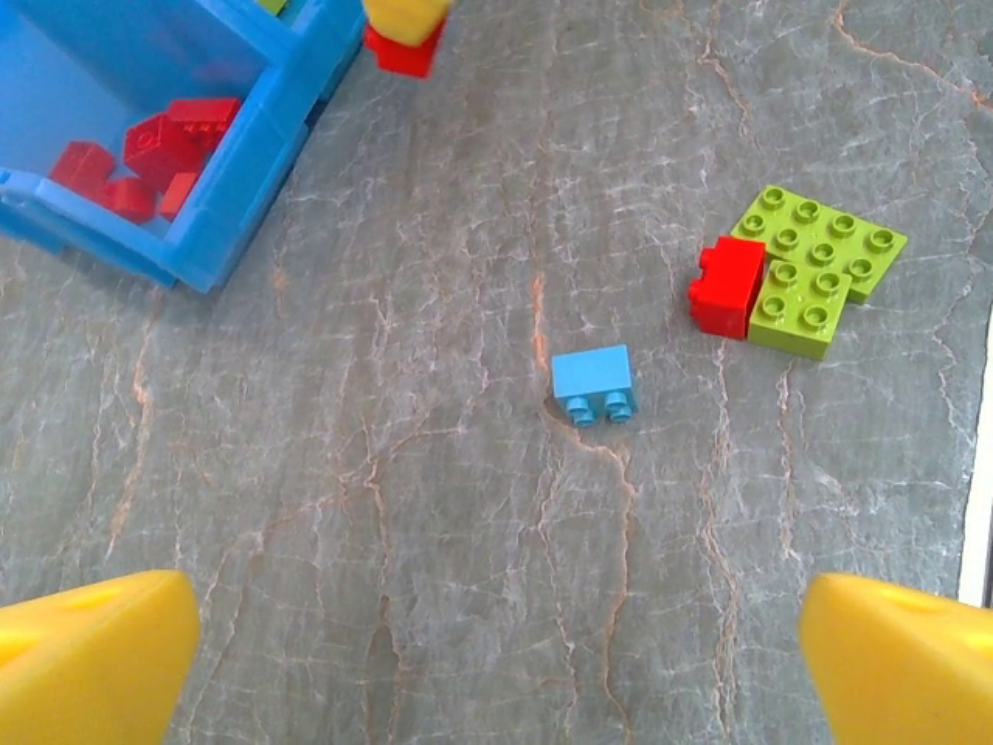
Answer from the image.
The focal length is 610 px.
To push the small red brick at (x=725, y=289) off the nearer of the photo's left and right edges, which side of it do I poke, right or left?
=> left
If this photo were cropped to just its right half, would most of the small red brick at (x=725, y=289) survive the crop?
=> yes
